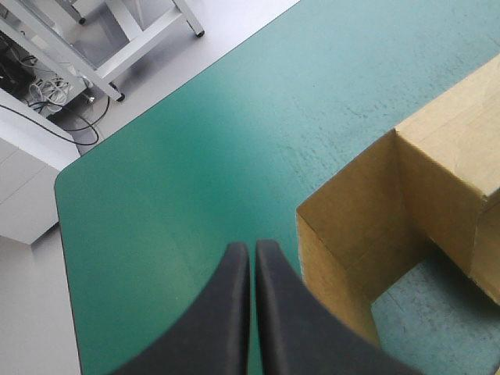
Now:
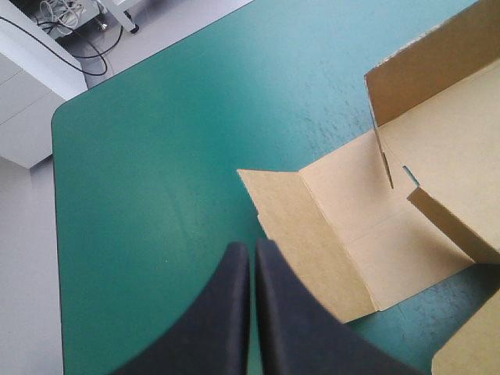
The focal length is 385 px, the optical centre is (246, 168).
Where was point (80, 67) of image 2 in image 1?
[72, 139]
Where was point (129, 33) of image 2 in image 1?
[116, 102]
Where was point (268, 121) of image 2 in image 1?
[253, 155]
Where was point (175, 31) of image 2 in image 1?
[159, 94]
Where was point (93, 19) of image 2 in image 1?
[80, 94]
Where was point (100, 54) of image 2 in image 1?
[90, 125]
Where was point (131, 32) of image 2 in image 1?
[118, 101]
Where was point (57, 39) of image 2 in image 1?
[48, 117]
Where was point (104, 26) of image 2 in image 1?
[91, 99]
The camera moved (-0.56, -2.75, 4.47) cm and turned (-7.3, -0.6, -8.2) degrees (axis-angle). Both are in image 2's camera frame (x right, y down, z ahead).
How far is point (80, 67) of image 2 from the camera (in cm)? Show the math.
Same point in image 1: (72, 139)
Lens distortion: small
Corrected for the turn = (72, 139) rotated by (7.3, 0.6, 8.2) degrees = (83, 64)
Parallax in x = 83 - 80 = 3 px, too small to triangulate
Estimated depth ~ 206.7 cm
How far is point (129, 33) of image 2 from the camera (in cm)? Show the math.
Same point in image 1: (116, 102)
Lens distortion: small
Corrected for the turn = (116, 102) rotated by (7.3, 0.6, 8.2) degrees = (131, 32)
Parallax in x = 131 - 129 = 2 px, too small to triangulate
Estimated depth ~ 210.6 cm
